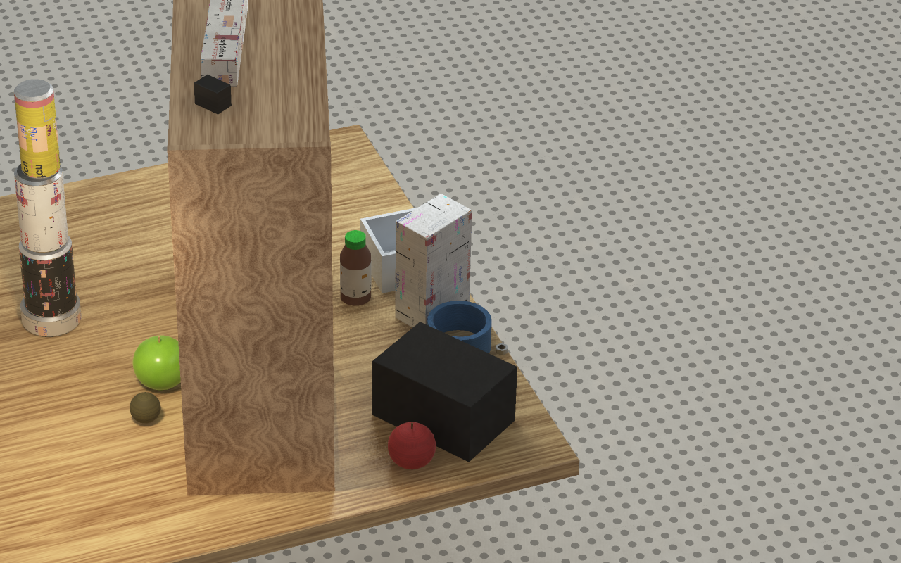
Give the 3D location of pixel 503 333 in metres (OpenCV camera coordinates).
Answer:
(0.103, 0.100, 4.948)

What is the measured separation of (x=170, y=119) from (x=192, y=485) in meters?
0.540

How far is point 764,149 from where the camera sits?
17.951ft

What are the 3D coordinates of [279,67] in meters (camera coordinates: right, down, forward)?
(-0.216, -0.270, 3.217)

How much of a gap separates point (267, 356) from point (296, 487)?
227 mm

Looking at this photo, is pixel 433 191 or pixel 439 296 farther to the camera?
pixel 433 191

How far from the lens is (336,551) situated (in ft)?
14.601

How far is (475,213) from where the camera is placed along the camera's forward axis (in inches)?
207.24

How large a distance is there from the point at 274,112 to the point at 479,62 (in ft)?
8.615

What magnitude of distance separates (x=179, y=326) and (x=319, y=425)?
244 millimetres

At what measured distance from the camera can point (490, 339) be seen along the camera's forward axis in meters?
3.650

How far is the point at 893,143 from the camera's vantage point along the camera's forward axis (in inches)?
216.46

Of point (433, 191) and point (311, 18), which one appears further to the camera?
point (433, 191)

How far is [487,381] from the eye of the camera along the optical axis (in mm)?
3449

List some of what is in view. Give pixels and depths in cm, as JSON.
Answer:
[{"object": "box", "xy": [431, 258], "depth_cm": 360.9}, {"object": "ball", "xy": [145, 407], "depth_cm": 348.7}]

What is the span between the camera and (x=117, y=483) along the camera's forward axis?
11.204 feet

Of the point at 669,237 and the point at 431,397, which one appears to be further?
the point at 669,237

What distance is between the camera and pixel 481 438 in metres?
3.468
